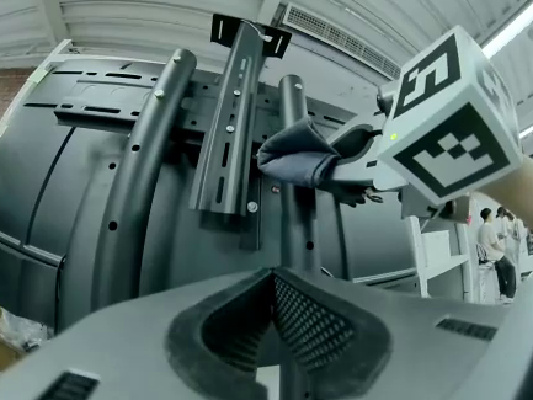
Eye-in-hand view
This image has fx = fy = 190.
Does the cloth at (296, 155) measure wider than 8 cm across? Reply YES or NO. NO
Work out how far the cloth at (296, 155) is from the camera's viewpoint. Approximately 18.1 cm
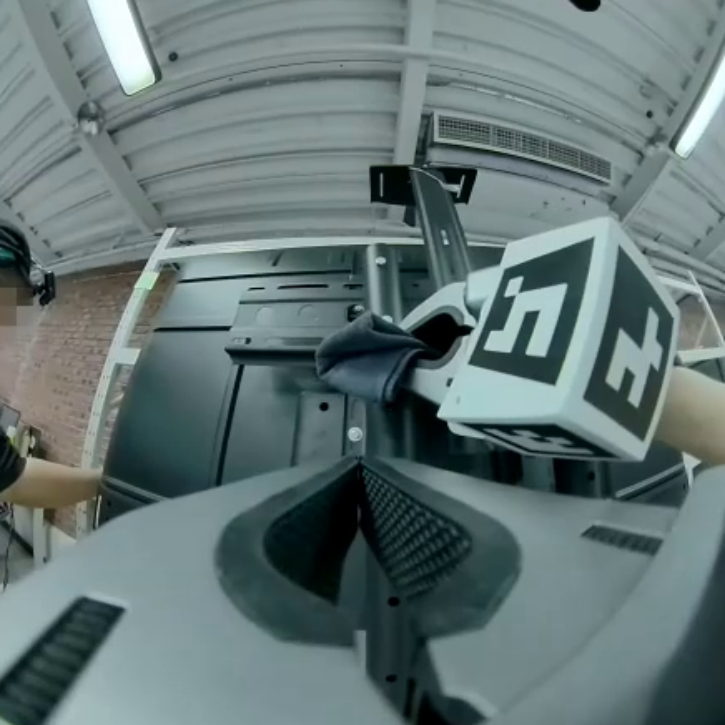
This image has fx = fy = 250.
Work out how far the cloth at (364, 358) is from the camera's viewpoint. Approximately 18.9 cm
